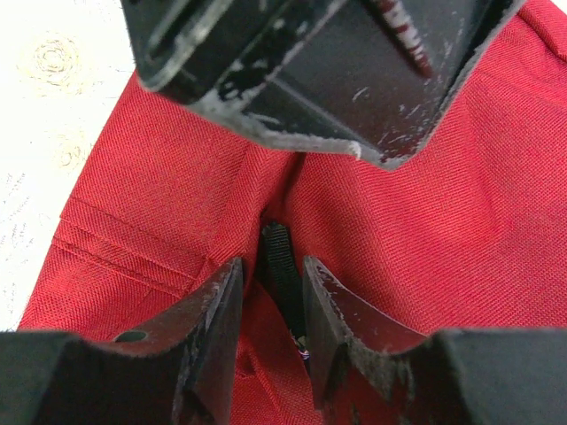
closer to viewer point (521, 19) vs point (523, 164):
point (523, 164)
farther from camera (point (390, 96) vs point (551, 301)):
point (551, 301)
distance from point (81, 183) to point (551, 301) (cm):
19.3
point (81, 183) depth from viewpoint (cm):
15.9
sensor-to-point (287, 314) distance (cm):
15.4
